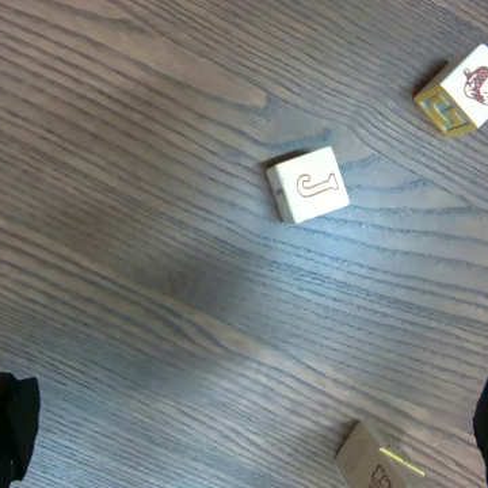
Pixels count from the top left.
- What's the spacing between the jaw tips and the pale wooden cube located at column 469, row 90? Reply in plain English.
- 0.201 m away.
